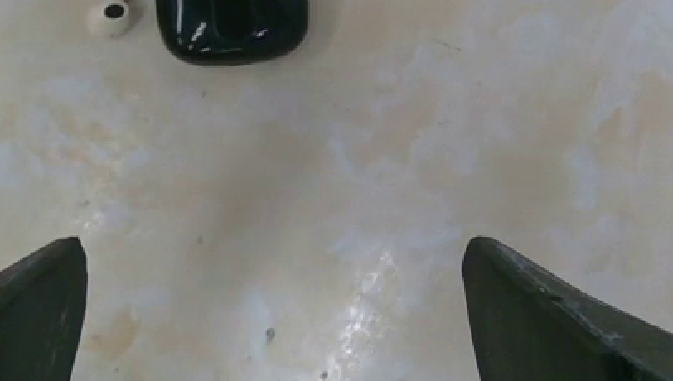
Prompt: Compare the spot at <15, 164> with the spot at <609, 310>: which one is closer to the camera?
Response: The spot at <609, 310>.

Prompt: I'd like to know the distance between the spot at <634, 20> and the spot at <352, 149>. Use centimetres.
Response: 12.2 cm.

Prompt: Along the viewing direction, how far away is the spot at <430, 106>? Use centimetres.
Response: 27.4 cm.

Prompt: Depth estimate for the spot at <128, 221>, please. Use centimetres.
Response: 26.3 cm.

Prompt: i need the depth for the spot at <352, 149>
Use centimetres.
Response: 27.2 cm.

